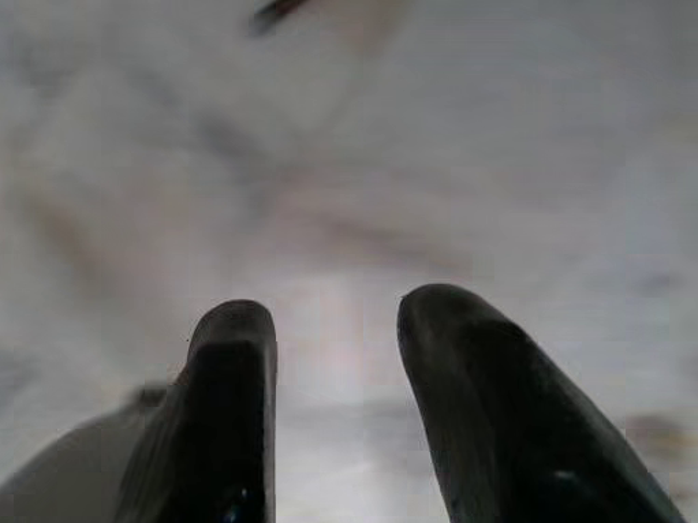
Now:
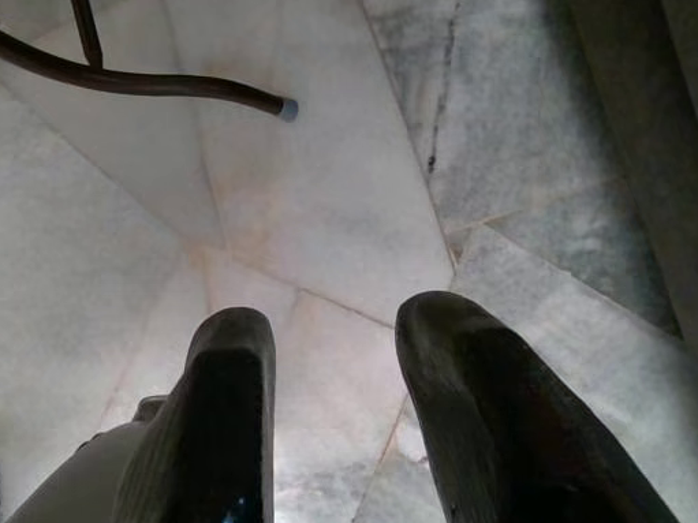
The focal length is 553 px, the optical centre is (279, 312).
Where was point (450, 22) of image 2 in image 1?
out of view
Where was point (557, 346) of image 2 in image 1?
hidden
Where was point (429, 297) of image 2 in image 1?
on the gripper
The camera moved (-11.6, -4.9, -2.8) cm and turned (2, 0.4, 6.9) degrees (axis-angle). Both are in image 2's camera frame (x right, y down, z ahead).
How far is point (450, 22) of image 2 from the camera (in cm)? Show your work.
In image 1: out of view, so can't triangulate
Depth by eye ≈ 70.7 cm
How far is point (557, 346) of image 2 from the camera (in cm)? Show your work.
In image 1: hidden, so can't triangulate
Depth by eye ≈ 67.5 cm
